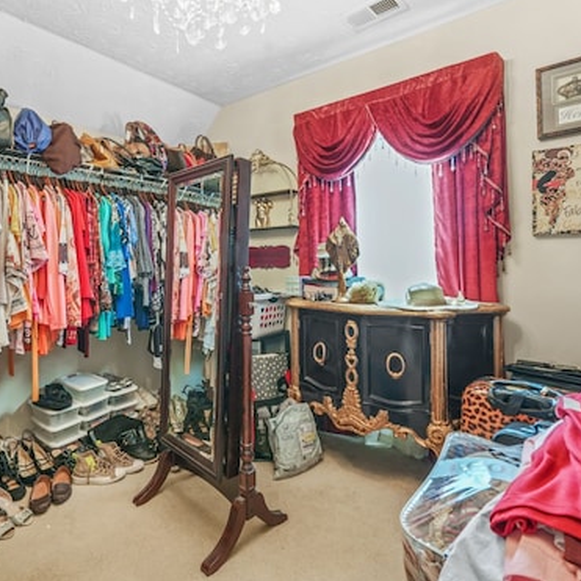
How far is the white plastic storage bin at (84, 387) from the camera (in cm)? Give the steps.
Endpoints: (61, 381), (108, 381)
True span ≈ 29.8 cm
Span in the image = 108 − 61 = 47 px
Focal length ≈ 400 px
Depth = focal length × true span ÷ span in the image = 400 × 29.8 ÷ 47 = 253.6 cm
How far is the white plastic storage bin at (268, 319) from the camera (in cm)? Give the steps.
Endpoints: (257, 294), (257, 339)
True span ≈ 31.8 cm
Span in the image = 339 − 294 = 45 px
Depth = focal length × true span ÷ span in the image = 400 × 31.8 ÷ 45 = 282.7 cm
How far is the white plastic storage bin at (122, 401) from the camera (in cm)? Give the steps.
Endpoints: (109, 407), (140, 396)
True span ≈ 22.1 cm
Span in the image = √((140 − 109)² + (407 − 396)²) = 33 px
Depth = focal length × true span ÷ span in the image = 400 × 22.1 ÷ 33 = 267.9 cm
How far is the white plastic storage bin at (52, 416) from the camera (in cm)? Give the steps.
Endpoints: (30, 415), (81, 418)
True span ≈ 30.8 cm
Span in the image = √((81 − 30)² + (418 − 415)²) = 51 px
Depth = focal length × true span ÷ span in the image = 400 × 30.8 ÷ 51 = 241.6 cm
